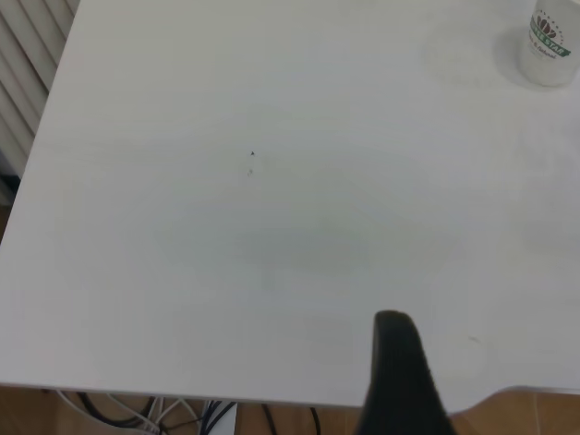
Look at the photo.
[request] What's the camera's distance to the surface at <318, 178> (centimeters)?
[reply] ~55.4 cm
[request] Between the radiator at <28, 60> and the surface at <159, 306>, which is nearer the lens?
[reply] the surface at <159, 306>
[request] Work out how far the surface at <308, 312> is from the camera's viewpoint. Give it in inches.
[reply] ~19.5 in
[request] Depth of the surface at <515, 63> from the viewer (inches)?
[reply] ~24.1 in
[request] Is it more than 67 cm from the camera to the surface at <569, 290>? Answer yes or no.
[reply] no
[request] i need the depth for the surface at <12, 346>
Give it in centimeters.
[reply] ~48.8 cm
